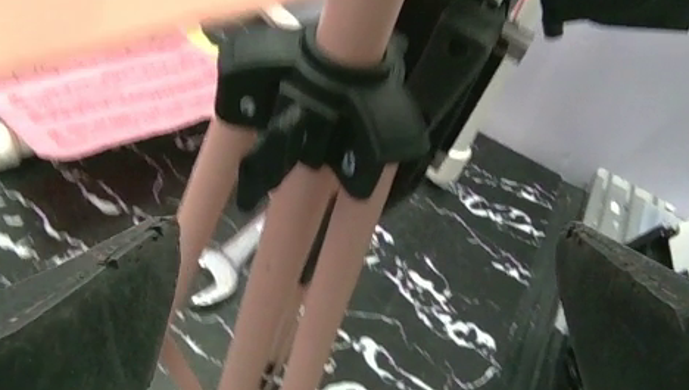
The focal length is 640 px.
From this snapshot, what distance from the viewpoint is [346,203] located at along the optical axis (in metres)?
0.212

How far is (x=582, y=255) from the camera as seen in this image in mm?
129

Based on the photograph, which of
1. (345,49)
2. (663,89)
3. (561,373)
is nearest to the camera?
(345,49)

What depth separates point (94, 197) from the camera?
52.0cm

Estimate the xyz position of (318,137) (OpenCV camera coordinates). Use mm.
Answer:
(-8, -18, 199)

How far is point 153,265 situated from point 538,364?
46.1cm

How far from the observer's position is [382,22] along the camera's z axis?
185 mm

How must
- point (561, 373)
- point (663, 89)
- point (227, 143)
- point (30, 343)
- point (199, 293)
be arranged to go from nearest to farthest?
point (30, 343)
point (227, 143)
point (199, 293)
point (561, 373)
point (663, 89)

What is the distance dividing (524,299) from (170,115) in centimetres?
34.9

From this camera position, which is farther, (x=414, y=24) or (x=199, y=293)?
(x=199, y=293)

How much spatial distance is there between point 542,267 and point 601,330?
514mm

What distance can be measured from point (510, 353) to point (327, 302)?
34.1cm

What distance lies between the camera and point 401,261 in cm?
56.7

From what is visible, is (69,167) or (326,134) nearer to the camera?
(326,134)

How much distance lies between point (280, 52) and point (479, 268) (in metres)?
0.432

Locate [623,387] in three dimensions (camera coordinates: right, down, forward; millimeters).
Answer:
(48, 33, 109)

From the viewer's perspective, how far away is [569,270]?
13.8 cm

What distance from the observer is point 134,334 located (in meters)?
0.125

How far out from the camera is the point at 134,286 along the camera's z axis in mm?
125

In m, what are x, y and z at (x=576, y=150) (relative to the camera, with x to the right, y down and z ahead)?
(0.274, -0.052, 0.735)

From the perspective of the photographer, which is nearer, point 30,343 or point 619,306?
point 30,343

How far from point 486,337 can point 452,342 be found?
33 mm

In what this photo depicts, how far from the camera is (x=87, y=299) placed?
10.5 centimetres
